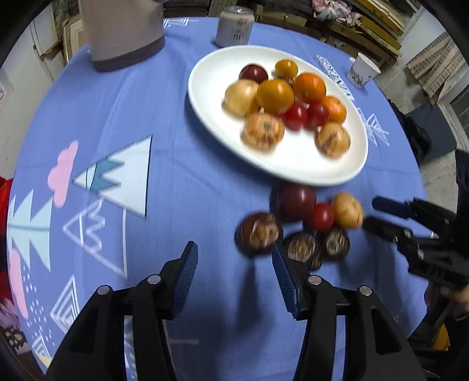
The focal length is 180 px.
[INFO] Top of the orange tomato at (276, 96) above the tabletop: 6.8 cm
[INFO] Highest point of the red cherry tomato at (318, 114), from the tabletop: 4.5 cm
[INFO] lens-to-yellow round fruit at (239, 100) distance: 17.1 cm
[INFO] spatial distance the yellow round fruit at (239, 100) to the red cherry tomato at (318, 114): 9.6 cm
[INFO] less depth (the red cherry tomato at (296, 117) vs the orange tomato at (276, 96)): The orange tomato
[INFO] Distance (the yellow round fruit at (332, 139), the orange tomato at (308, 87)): 7.1 cm
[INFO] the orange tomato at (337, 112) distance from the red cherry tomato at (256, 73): 11.8 cm
